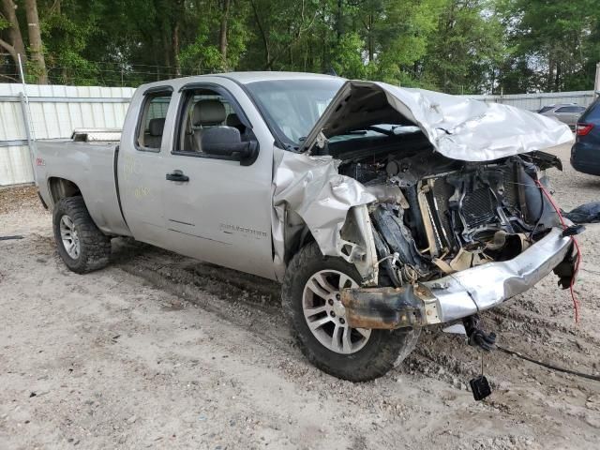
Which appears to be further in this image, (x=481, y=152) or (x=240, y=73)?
(x=240, y=73)

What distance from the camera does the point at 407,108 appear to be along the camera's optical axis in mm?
2859

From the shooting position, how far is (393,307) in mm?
2709

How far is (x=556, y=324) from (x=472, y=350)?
2.66 feet

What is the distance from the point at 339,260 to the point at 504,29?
42.0 metres

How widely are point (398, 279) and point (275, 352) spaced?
1.24 metres

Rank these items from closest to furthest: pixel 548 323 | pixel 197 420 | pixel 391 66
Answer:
pixel 197 420 < pixel 548 323 < pixel 391 66

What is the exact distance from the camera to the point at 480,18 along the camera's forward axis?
117ft

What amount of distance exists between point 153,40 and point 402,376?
27.0m

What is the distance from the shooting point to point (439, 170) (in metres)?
3.30

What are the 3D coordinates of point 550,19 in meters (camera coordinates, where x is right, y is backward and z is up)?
(17.75, -34.97, 14.57)

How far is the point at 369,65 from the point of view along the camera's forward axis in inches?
947

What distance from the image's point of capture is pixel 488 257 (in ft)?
11.2

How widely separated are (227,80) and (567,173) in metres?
9.20

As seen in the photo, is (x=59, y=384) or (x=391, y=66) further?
(x=391, y=66)

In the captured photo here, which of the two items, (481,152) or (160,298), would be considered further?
(160,298)

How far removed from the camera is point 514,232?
3.60 meters

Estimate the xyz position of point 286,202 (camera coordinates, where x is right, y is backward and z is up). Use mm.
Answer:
(-90, -3285, 147)

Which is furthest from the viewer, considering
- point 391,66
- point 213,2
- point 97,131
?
point 391,66

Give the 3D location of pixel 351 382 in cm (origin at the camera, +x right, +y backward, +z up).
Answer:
(33, -316, -101)

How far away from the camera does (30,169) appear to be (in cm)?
1125

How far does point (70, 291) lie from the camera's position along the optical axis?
5.08 meters

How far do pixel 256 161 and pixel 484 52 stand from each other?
121ft
